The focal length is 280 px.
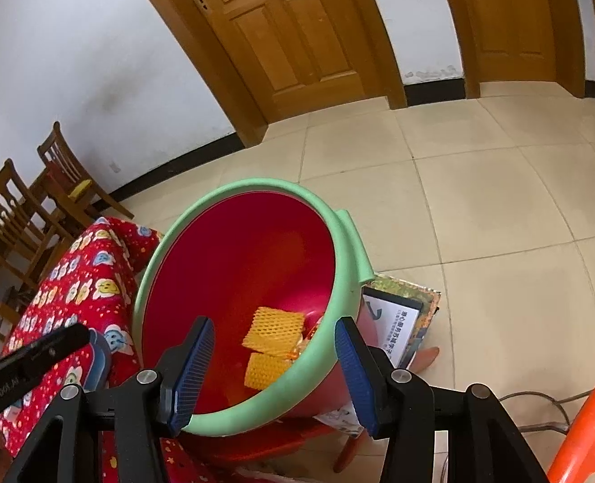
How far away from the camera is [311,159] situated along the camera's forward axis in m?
1.28

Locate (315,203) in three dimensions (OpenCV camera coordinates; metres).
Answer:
(0.015, -0.031, 0.232)

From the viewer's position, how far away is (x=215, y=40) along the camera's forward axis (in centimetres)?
123.7

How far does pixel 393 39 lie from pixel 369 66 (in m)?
0.32

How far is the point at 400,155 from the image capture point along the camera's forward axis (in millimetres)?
1060

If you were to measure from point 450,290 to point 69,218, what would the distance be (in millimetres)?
1787

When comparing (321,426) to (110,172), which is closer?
(321,426)

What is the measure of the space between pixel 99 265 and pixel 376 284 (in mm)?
405

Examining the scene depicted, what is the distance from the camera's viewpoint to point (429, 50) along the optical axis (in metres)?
1.01

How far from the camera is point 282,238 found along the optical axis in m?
0.34

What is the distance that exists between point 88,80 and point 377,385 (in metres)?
2.11

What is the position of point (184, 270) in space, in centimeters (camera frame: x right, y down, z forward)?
(-13.9, 3.5, 32.3)

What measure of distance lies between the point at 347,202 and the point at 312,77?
925 millimetres

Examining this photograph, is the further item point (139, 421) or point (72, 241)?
point (72, 241)

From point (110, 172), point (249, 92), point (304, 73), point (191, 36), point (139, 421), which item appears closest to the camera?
point (139, 421)

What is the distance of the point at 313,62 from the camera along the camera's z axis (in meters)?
1.36

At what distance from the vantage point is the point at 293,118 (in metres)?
1.65

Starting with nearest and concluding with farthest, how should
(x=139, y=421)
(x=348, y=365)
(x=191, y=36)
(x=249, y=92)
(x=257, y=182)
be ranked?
(x=139, y=421) < (x=348, y=365) < (x=257, y=182) < (x=191, y=36) < (x=249, y=92)

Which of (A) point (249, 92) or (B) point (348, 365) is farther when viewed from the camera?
(A) point (249, 92)

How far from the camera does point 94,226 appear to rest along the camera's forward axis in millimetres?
393

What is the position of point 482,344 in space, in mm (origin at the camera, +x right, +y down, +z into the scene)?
(449, 238, 526)

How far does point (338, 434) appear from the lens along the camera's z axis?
52.2cm

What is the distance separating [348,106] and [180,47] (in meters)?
1.01
